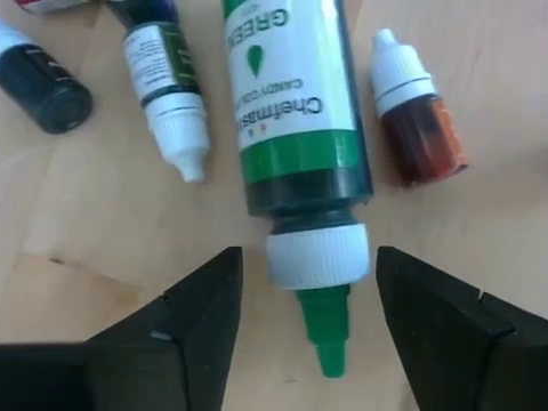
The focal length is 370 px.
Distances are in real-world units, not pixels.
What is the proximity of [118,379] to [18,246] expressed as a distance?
0.113 metres

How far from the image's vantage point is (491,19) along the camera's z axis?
12.1 cm

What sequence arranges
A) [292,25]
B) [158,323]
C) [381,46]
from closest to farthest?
[158,323]
[292,25]
[381,46]

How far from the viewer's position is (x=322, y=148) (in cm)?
8.8

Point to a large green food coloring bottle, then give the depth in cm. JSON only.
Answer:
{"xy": [296, 114], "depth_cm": 8.7}

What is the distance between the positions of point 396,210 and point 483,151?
0.034 m

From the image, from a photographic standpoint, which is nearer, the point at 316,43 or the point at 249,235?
the point at 316,43

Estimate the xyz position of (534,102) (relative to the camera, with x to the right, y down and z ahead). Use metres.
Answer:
(0.085, -0.034, 0.118)

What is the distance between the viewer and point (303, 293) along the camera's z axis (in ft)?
0.316

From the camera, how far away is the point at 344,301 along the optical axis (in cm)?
9.6

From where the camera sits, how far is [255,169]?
0.094 meters

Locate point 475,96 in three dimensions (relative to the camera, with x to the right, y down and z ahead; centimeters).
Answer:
(6.6, -3.6, 12.0)

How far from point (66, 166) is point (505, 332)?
5.22 inches

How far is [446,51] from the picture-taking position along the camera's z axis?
4.79 inches

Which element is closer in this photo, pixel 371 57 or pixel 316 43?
pixel 316 43

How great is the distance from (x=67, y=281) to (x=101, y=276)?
0.038ft

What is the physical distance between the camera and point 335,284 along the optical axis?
0.302 ft

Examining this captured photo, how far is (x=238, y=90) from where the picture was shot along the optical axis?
9.5cm
